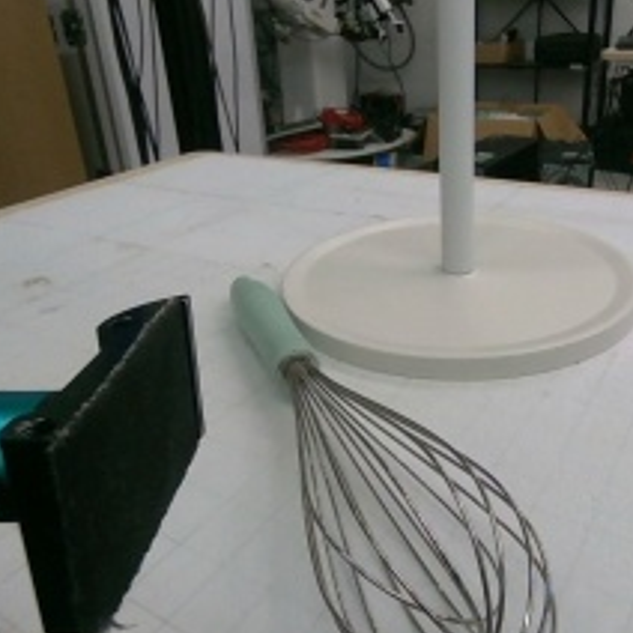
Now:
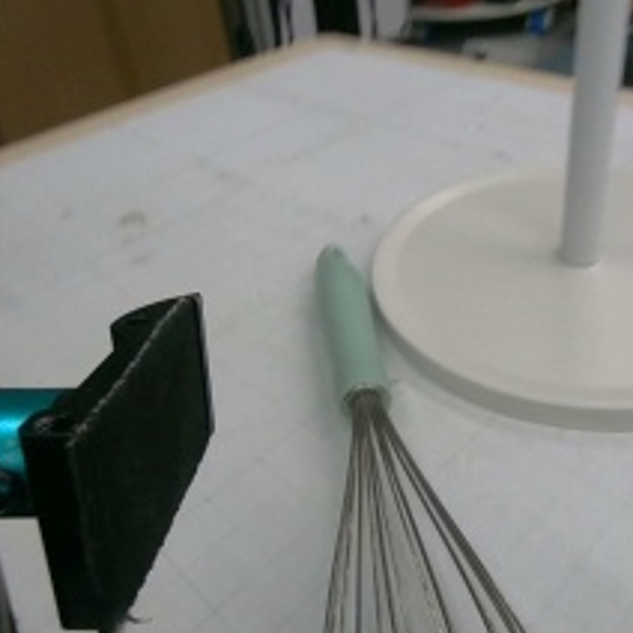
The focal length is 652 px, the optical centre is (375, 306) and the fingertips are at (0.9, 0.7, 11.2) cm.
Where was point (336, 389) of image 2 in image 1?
[267, 369]
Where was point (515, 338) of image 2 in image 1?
[416, 321]
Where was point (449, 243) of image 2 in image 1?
[347, 268]
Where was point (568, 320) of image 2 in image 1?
[458, 307]
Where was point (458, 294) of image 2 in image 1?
[361, 299]
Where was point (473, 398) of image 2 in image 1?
[386, 370]
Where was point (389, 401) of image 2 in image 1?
[317, 369]
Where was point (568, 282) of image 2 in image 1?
[452, 284]
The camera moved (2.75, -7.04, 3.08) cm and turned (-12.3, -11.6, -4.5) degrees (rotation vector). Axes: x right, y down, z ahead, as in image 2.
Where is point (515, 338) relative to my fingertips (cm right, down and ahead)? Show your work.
Same point in image 1: (416, 321)
Lens distortion: small
Corrected for the turn = (416, 321) rotated by (12.3, 11.6, 4.5) degrees = (559, 186)
Disparity in y = 186 − 338 = -152 px
Pixels from centre = 186 − 306 = -120 px
Depth = (focal length × move down − pixels from centre × move ahead) ÷ disparity = (652 × (-7.04) − (-120) × 3.08) ÷ (-152) = (-4590.08 − (-369.6)) ÷ (-152) = -4220.48 ÷ (-152) = 27.8 cm
Right of the camera = (x − centre x) × depth ÷ focal length = (515 − 375) × 27.8 ÷ 652 = 6.0 cm
Down from the camera = (y − centre y) × depth ÷ focal length = (338 − 306) × 27.8 ÷ 652 = 1.4 cm
Offset = (right, down, depth) − fingertips = (6.0, 1.4, 27.8) − (0.9, 0.7, 11.2) = (5.1, 0.7, 16.6) cm
Between the fingers? no
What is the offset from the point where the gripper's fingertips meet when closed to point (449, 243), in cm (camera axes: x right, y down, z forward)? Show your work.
Same point in image 1: (347, 268)
Lens distortion: small
Corrected for the turn = (347, 268) rotated by (12.3, 11.6, 4.5) degrees = (491, 125)
Disparity in y = 125 − 243 = -118 px
Pixels from centre = 125 − 306 = -181 px
Depth = (focal length × move down − pixels from centre × move ahead) ÷ disparity = (652 × (-7.04) − (-181) × 3.08) ÷ (-118) = (-4590.08 − (-557.48)) ÷ (-118) = -4032.6 ÷ (-118) = 34.2 cm
Right of the camera = (x − centre x) × depth ÷ focal length = (449 − 375) × 34.2 ÷ 652 = 3.9 cm
Down from the camera = (y − centre y) × depth ÷ focal length = (243 − 306) × 34.2 ÷ 652 = -3.3 cm
Offset = (right, down, depth) − fingertips = (3.9, -3.3, 34.2) − (0.9, 0.7, 11.2) = (3.0, -4.0, 23.0) cm
Between the fingers? no
